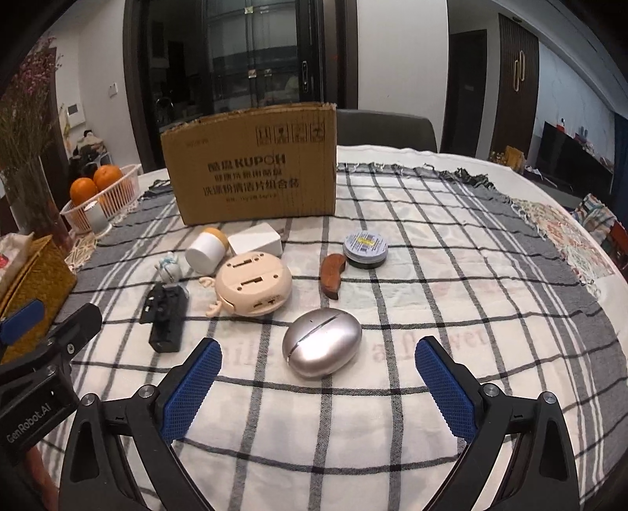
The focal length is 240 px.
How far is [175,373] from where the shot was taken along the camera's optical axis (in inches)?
2.94

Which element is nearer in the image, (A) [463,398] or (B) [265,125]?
(A) [463,398]

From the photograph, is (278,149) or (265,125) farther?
(278,149)

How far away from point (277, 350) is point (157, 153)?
78.22 inches

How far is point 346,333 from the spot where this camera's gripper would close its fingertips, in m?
0.046

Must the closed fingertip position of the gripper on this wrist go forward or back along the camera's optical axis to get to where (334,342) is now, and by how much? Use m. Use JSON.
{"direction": "forward", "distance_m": 0.035}

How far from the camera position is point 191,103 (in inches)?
98.61

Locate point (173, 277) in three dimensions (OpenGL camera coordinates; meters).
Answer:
(-0.160, -0.008, -0.236)

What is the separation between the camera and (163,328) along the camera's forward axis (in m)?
0.180

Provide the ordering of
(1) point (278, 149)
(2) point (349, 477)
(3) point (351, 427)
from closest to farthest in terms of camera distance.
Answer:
(2) point (349, 477), (3) point (351, 427), (1) point (278, 149)

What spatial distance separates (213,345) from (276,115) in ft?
0.810

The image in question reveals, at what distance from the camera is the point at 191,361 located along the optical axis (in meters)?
0.083

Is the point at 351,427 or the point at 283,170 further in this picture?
the point at 283,170

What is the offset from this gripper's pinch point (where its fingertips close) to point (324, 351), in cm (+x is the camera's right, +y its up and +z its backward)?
(0.3, -1.9, -3.1)

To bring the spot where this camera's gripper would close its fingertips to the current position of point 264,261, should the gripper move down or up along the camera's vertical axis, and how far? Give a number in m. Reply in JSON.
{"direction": "up", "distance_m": 0.045}

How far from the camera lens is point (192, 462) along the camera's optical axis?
114 millimetres

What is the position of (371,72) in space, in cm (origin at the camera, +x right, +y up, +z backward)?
(31.7, 116.4, -104.3)

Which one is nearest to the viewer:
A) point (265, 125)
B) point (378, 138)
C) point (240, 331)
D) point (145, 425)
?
point (145, 425)

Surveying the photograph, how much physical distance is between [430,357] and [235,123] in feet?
0.955

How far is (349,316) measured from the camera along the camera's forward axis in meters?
0.182

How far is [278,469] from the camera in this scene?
0.386 feet

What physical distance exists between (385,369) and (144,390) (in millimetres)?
163

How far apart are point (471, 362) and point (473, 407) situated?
0.143 m

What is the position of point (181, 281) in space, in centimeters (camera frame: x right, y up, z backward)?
(-15.7, -1.2, -25.0)

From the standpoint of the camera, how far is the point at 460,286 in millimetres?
232

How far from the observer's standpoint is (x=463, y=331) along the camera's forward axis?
0.628 ft

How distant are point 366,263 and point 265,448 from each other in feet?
0.644
